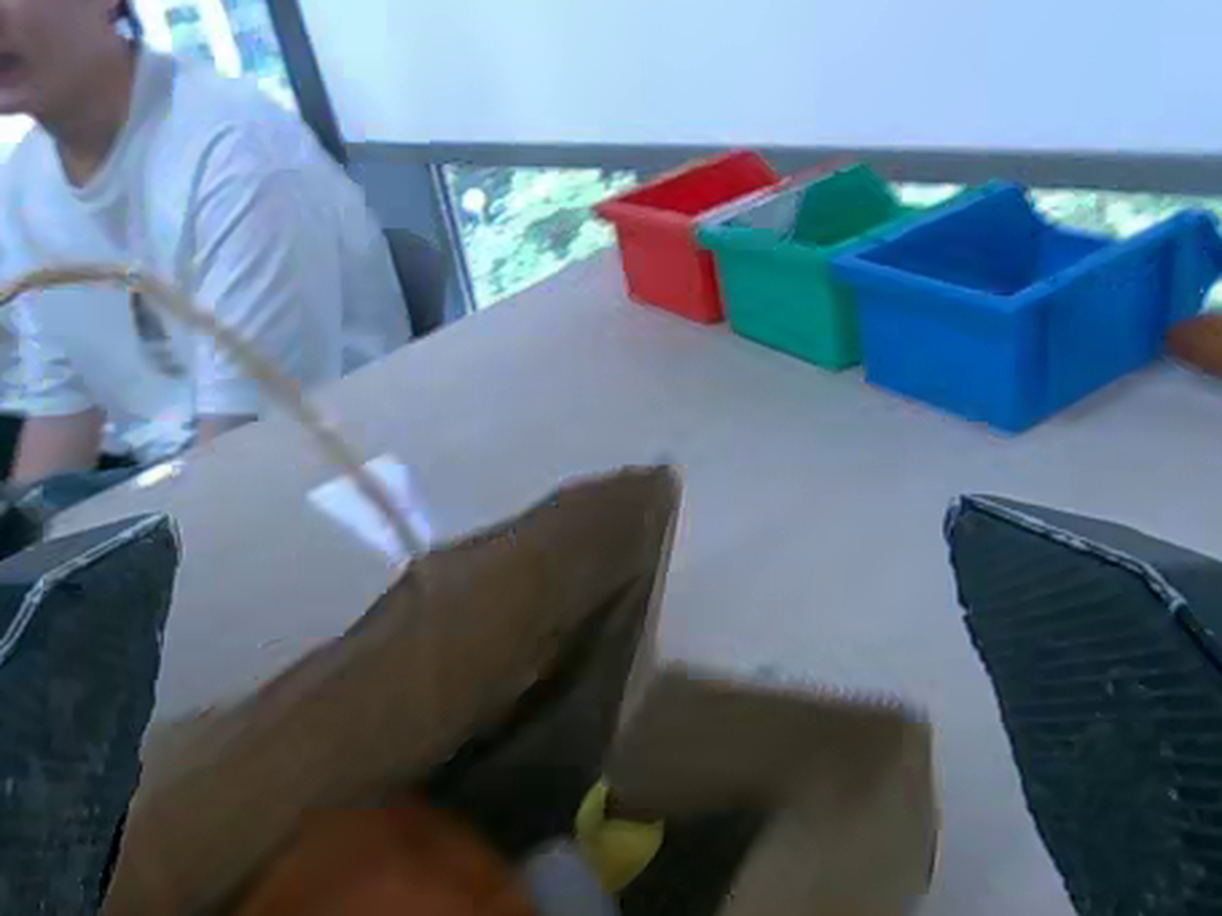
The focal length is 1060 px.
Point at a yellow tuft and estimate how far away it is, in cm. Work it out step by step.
Location: (613, 839)
Edge pixels: (574, 817), (646, 864)
Apparent span = sqrt((646 - 574)^2 + (864 - 817)^2) = 86 px
Real span ≈ 2.1 cm
Distance from the camera = focal length * real span / apparent span = 1060 * 2.1 / 86 = 25.9 cm
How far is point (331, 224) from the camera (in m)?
0.94
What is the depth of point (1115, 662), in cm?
7.7
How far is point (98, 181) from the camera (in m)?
0.94
